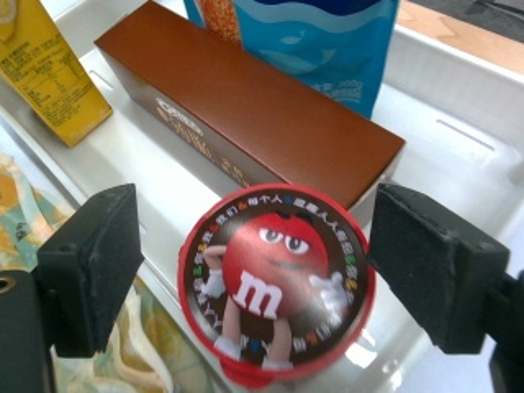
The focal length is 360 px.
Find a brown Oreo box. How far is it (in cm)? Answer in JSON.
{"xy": [267, 128], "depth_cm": 16.9}
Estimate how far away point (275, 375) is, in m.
0.10
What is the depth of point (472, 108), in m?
0.21
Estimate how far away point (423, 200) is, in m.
0.09
